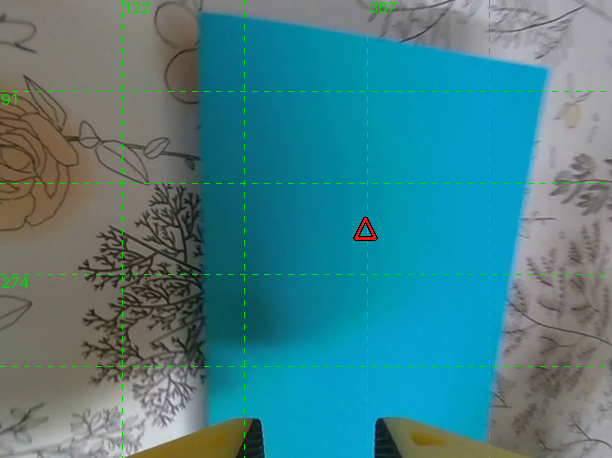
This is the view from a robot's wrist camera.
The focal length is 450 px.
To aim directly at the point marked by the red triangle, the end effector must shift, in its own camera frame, up.
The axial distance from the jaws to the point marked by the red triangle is 3.9 centimeters.
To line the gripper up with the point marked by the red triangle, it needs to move 1.2 centimeters to the right.
